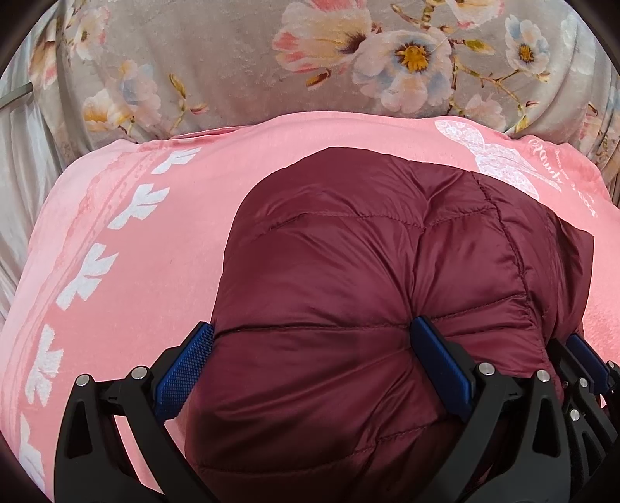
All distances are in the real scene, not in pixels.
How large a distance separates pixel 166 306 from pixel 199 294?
0.034m

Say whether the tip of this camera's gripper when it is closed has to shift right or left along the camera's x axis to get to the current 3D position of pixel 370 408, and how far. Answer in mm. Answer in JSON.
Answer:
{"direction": "right", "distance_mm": 24}

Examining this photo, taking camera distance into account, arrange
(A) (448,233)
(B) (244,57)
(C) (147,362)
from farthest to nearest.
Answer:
(B) (244,57) > (C) (147,362) > (A) (448,233)

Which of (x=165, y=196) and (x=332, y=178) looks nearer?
(x=332, y=178)

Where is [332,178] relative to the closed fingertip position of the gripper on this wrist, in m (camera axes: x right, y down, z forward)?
(0.013, -0.076, 0.001)

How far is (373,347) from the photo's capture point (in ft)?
0.301

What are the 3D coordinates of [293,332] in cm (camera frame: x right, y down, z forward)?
(-0.6, 3.2, 9.0)

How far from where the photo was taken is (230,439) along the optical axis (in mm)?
68

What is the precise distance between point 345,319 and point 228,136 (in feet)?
1.548

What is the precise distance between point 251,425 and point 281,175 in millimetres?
137

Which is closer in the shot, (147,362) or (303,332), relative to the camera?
(303,332)

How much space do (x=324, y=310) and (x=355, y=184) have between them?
0.238 ft

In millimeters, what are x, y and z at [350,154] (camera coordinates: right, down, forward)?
(26, -63, 145)

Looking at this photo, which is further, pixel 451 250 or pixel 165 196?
pixel 165 196

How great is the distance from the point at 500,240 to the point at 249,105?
18.99 inches

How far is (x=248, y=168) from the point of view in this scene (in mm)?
325

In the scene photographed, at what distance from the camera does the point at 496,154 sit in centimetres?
30.9

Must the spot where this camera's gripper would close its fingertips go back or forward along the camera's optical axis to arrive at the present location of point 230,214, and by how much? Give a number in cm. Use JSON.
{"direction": "forward", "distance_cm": 13.2}

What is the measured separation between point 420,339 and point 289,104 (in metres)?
0.473

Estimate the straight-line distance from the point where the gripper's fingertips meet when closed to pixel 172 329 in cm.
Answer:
11.7

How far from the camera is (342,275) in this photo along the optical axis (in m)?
0.101

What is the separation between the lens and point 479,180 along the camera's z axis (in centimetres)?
12.4

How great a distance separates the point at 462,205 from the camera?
117 mm

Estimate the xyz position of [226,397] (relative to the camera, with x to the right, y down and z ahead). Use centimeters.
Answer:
(-3.3, 5.8, 7.8)

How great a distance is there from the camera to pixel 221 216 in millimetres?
263

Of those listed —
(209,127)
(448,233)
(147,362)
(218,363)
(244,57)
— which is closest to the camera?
(218,363)

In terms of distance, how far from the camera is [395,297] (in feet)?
0.336
